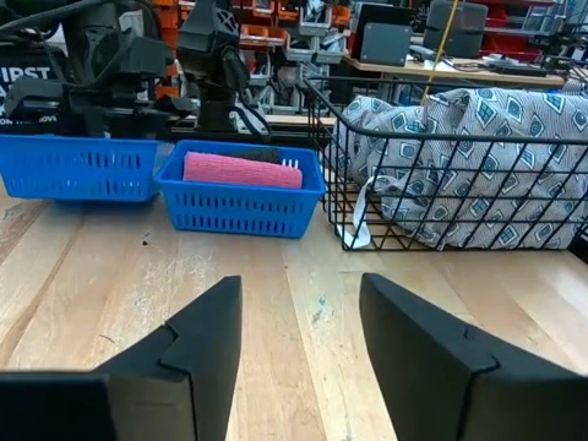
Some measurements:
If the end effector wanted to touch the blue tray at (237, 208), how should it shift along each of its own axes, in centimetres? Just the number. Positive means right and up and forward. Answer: (-3.5, -5.9, 24.6)
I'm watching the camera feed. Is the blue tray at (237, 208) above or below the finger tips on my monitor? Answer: Above
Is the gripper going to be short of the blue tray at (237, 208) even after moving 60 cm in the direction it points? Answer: Nope
